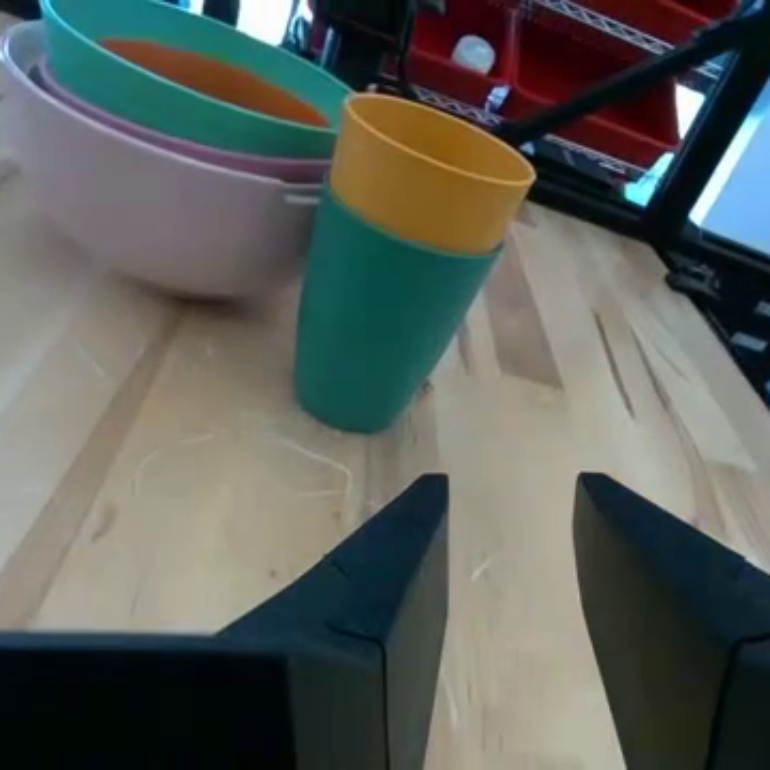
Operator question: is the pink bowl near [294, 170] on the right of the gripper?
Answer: nope
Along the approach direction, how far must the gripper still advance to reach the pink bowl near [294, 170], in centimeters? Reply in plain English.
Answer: The axial distance from the jaws to the pink bowl near [294, 170] is 21 cm.
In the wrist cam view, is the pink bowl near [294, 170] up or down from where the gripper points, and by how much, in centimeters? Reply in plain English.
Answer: The gripper's vertical error to the pink bowl near [294, 170], expressed in its own frame, is 4 cm up.
